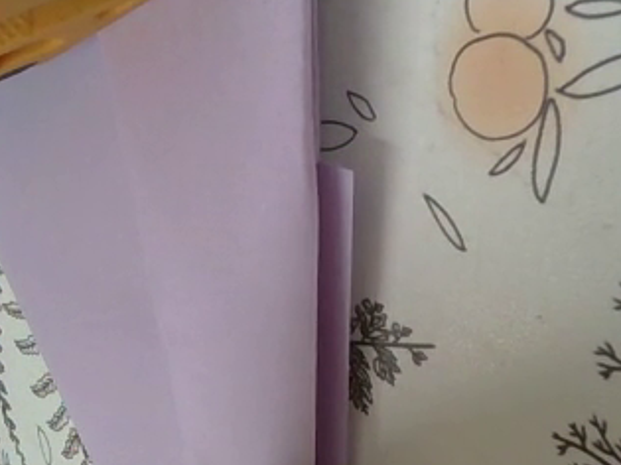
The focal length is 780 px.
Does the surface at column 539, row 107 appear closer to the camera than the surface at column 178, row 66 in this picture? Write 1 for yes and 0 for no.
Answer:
1
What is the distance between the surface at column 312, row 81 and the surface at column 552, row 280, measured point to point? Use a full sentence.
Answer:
The direct distance between the surface at column 312, row 81 and the surface at column 552, row 280 works out to 3 cm.
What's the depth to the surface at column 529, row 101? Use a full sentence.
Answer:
In this image, the depth of the surface at column 529, row 101 is roughly 7 cm.
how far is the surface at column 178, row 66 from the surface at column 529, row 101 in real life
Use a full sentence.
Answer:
distance from the surface at column 529, row 101 to the surface at column 178, row 66 is roughly 4 cm
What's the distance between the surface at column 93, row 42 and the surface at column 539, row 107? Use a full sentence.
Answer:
The actual distance between the surface at column 93, row 42 and the surface at column 539, row 107 is close to 6 cm.
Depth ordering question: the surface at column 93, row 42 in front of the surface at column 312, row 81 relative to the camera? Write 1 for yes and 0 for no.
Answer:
0
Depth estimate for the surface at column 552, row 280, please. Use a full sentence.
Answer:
The image puts the surface at column 552, row 280 at a depth of 7 cm.
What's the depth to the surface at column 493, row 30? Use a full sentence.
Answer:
The surface at column 493, row 30 is at a depth of 7 cm.
